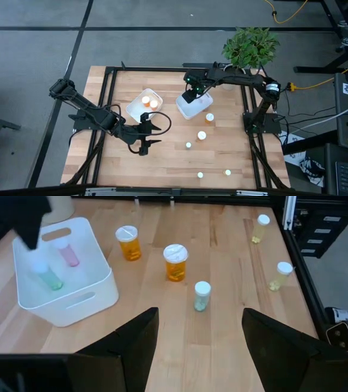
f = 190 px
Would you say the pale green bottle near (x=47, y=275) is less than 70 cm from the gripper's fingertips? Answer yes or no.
yes
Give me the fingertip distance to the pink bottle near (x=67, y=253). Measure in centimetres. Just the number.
38.8
